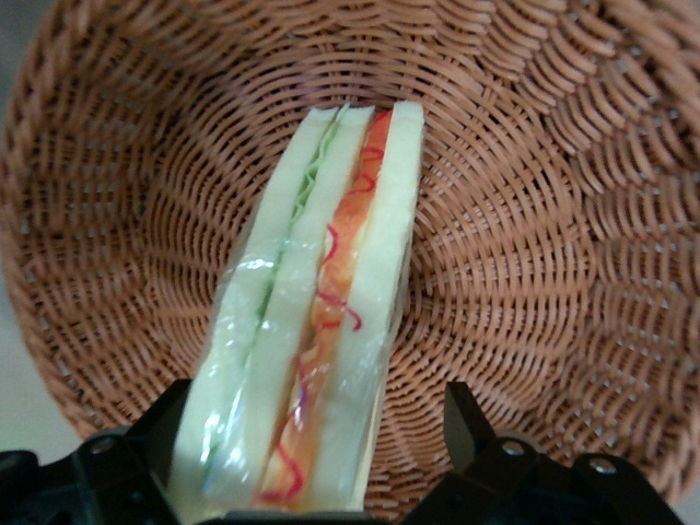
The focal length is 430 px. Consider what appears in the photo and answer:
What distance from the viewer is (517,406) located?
0.20m

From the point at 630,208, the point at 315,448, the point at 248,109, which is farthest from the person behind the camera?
the point at 248,109

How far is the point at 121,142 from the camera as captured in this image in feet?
0.62

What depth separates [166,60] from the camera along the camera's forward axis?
0.17 meters

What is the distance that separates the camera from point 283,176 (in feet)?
0.47

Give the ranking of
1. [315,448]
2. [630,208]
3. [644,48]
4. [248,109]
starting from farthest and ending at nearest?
[248,109]
[630,208]
[644,48]
[315,448]

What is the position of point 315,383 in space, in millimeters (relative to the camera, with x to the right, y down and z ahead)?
(-10, 29, 107)

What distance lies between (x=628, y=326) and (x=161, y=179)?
214 millimetres

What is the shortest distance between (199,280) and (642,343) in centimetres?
19.8

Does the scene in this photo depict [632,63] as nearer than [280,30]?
Yes

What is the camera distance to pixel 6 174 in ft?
0.56

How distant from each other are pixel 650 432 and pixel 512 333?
0.06 meters

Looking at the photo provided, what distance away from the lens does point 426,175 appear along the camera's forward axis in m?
0.18

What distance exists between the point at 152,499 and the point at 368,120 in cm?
13.1

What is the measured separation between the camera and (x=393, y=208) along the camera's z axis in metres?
0.13

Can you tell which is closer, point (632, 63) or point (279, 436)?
point (279, 436)

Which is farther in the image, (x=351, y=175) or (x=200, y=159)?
(x=200, y=159)

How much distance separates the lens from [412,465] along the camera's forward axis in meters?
0.22

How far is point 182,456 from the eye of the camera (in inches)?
4.08

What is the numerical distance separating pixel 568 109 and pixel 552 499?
126 mm

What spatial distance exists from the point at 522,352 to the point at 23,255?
226 mm

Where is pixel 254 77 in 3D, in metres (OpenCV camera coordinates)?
(-0.042, -0.082, 0.181)

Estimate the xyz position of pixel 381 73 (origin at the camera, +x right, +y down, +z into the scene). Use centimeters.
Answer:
(1.1, -7.8, 17.0)
